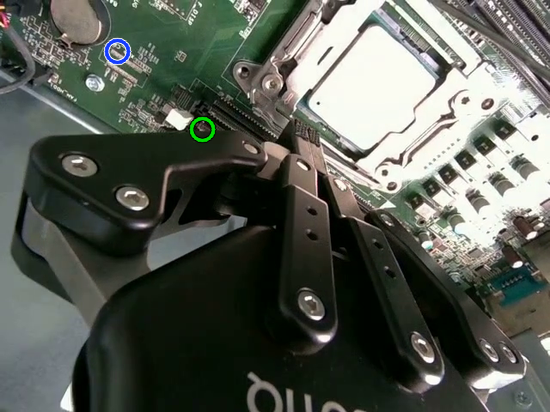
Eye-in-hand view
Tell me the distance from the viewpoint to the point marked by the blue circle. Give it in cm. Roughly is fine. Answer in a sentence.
In this image, the depth of the point marked by the blue circle is roughly 15 centimetres.
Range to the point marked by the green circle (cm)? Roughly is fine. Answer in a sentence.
The z-distance from the camera to the point marked by the green circle is 16 centimetres.
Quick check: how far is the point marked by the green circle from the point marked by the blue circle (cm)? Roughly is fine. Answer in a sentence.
The estimated distance from the point marked by the blue circle to the point marked by the green circle is 5 centimetres.
